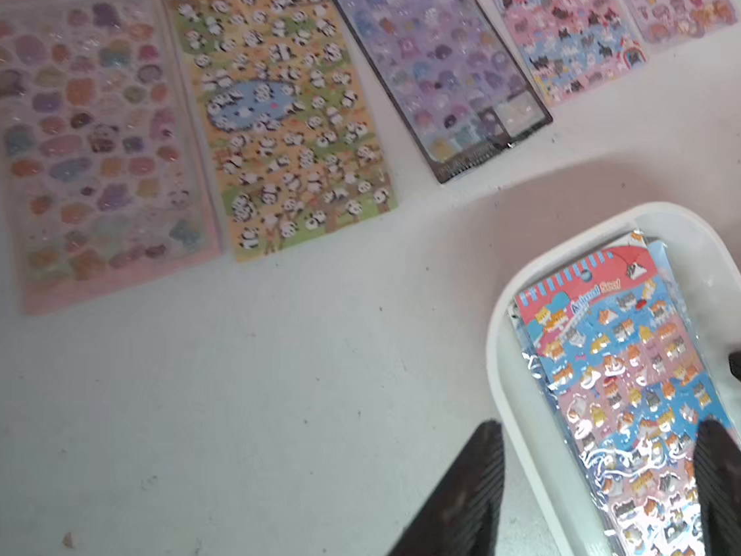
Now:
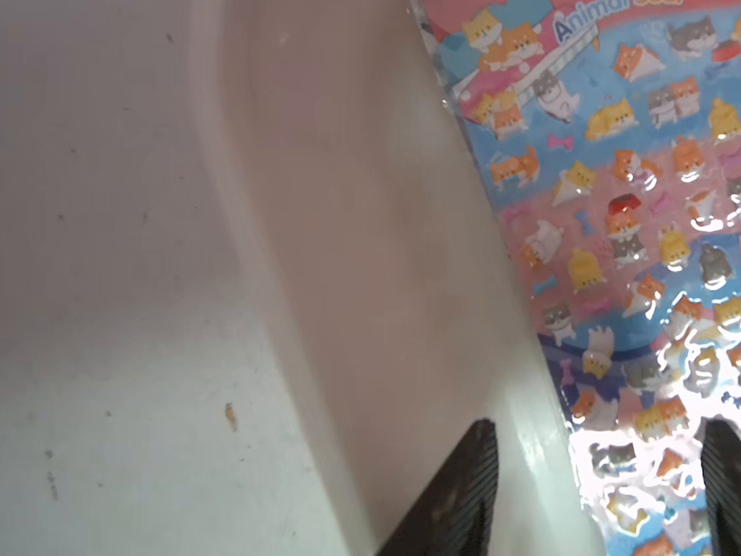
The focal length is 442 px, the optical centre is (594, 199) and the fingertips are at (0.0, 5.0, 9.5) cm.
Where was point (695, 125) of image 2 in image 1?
[634, 338]
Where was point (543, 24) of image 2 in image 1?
[567, 307]
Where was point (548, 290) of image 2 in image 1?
[584, 429]
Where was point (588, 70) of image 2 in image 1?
[587, 323]
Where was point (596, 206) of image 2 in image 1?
[598, 383]
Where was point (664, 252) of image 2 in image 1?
[630, 398]
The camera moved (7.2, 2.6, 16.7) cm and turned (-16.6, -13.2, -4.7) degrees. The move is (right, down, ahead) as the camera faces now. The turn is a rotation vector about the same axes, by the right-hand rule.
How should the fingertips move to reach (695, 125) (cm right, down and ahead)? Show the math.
Match in image 1: (634, 338)
Lens distortion: small, but non-square pixels can throw off triangulation
Depth ≈ 12.3 cm
Right of the camera ≈ 2.8 cm
Down from the camera ≈ -1.9 cm
Offset = (right, down, depth) − fingertips = (2.8, -1.9, 12.3) − (0.0, 5.0, 9.5) = (2.8, -6.9, 2.8) cm
Is that point where the fingertips would close? no
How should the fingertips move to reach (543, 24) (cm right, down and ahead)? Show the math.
Match in image 1: (567, 307)
Lens distortion: small, but non-square pixels can throw off triangulation
Depth ≈ 12.0 cm
Right of the camera ≈ -1.4 cm
Down from the camera ≈ -4.5 cm
Offset = (right, down, depth) − fingertips = (-1.4, -4.5, 12.0) − (0.0, 5.0, 9.5) = (-1.4, -9.5, 2.5) cm
Is that point where the fingertips would close? no
